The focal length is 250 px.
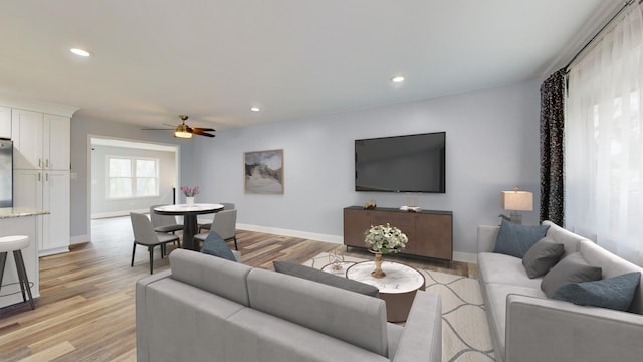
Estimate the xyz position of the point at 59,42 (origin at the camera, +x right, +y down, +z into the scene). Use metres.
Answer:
(-2.40, -1.27, 2.33)

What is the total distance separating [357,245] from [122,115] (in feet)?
16.6

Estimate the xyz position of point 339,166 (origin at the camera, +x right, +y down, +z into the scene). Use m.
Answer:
(0.34, -0.28, 4.88)

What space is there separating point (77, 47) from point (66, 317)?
99.3 inches

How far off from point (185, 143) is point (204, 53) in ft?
16.1

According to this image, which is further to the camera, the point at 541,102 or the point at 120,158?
the point at 120,158

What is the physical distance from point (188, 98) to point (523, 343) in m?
4.53

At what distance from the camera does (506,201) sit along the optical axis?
3.11m

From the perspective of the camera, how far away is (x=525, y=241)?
261 cm

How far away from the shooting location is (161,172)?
378 inches

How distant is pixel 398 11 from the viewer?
76.0 inches

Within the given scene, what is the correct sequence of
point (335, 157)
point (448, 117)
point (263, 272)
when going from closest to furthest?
point (263, 272)
point (448, 117)
point (335, 157)

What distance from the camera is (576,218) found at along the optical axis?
2643mm

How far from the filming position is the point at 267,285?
1.23m

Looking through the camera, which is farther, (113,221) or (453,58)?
(113,221)

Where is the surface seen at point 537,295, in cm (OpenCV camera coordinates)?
(155, 82, 182)

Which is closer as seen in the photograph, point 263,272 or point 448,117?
point 263,272

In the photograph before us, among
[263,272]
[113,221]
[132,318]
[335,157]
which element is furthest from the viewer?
[113,221]

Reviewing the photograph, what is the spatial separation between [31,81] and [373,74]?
438 cm

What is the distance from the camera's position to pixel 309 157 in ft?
17.1

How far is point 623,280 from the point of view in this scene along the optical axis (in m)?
1.29

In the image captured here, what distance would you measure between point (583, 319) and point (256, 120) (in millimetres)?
5411

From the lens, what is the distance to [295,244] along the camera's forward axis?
481 centimetres
